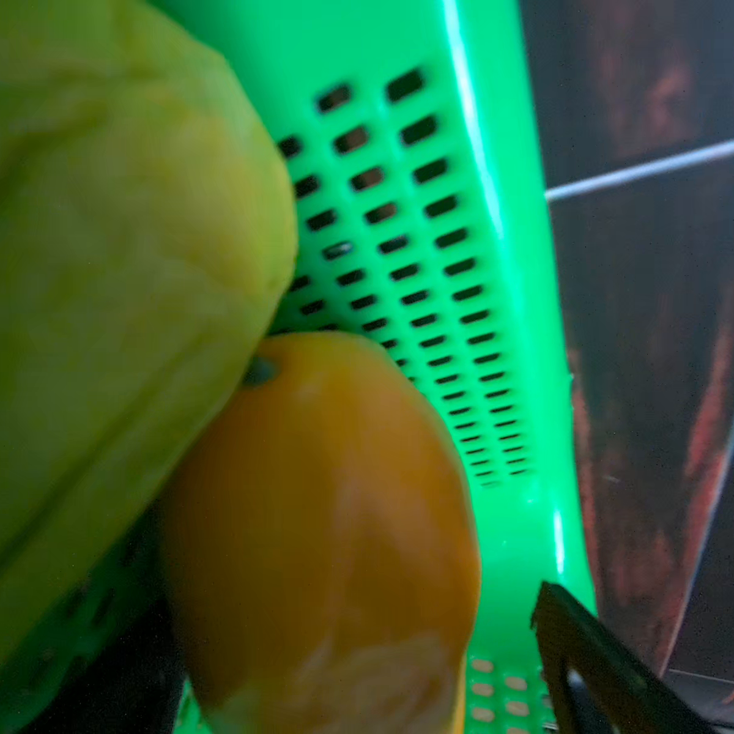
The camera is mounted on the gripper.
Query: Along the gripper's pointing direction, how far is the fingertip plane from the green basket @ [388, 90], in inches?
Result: roughly 0.9in
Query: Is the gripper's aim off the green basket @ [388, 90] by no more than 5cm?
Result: no
